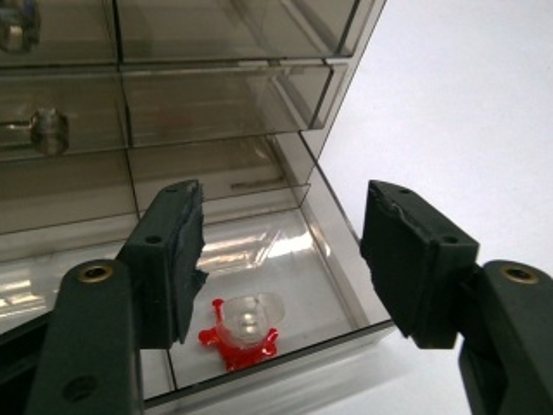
Point [28, 94] lies at roughly 10.1 cm from the camera.
The z-distance from the camera to point [101, 177] is 16.7 cm.
Point [470, 331] has a depth from the camera of 7.4 cm.
Between point [218, 341] and point [448, 63], the more distant from the lens is point [448, 63].
Between point [372, 113] and point [125, 102], the one lying at greater depth is point [372, 113].
As the crow flies, point [218, 341] to point [372, 113] is 17.3 cm.
